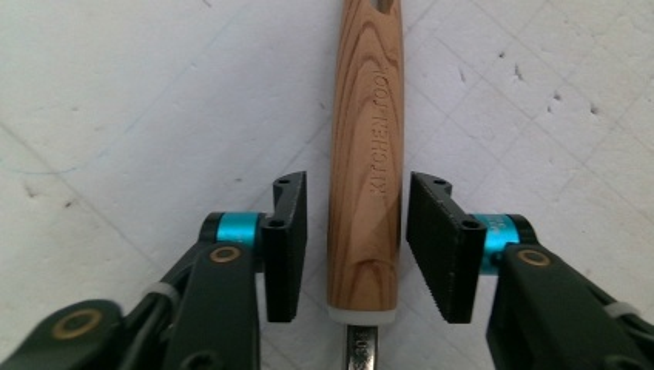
Estimate the distance from the camera to pixel x=284, y=153.

11.5 centimeters

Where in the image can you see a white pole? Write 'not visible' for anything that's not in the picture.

not visible

Estimate the true distance between pixel x=14, y=137 and pixel x=344, y=205.

11.3 centimeters

At which pixel can you see the wooden handle, and how far away, in cm? Write 'not visible' for anything that's not in the picture.

x=366, y=154, 10.1 centimeters

